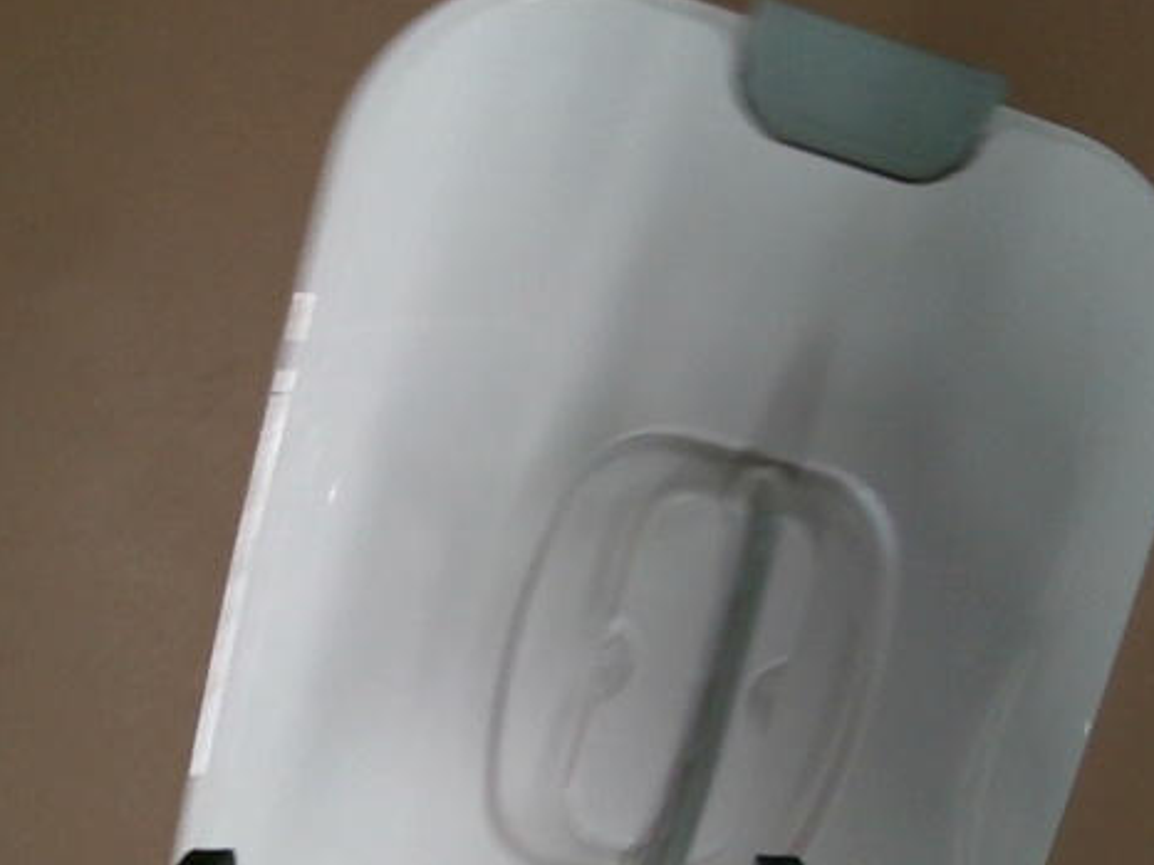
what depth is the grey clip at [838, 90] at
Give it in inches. The camera is 9.8 in from the grey clip at [838, 90].
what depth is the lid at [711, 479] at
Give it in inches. The camera is 10.3 in from the lid at [711, 479].
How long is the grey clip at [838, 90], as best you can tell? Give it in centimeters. 6.6 cm end to end.
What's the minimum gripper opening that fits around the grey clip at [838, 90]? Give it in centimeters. Probably around 3.1 cm.
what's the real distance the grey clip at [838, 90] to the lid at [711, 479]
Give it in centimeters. 10.7 cm or so.
